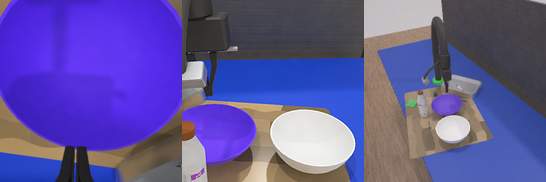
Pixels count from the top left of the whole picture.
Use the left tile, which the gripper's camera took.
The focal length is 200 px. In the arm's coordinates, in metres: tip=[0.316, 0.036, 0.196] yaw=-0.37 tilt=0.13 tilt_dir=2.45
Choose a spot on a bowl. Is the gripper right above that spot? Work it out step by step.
Bowl: pixel (91, 58)
Where the gripper would land: (91, 69)
Offset right in the picture ≈ 0.000 m
Offset up in the picture ≈ 0.013 m
Picture right, in the arm's axes = (cos(yaw), sin(yaw)) = (cos(-0.37), sin(-0.37)) = (0.932, -0.362)
Picture up, in the arm's axes = (-sin(yaw), cos(yaw)) = (0.362, 0.932)
Move = offset right * picture right + offset up * picture up = 0.000 * (0.932, -0.362) + 0.013 * (0.362, 0.932) = (0.005, 0.012) m
Target = tip + move = (0.316, 0.036) + (0.005, 0.012) = (0.321, 0.048) m
Length of the move = sqrt(0.005^2 + 0.012^2) = 0.013 m
Lined up (within 0.02 m)? 0.013 < 0.02, so yes
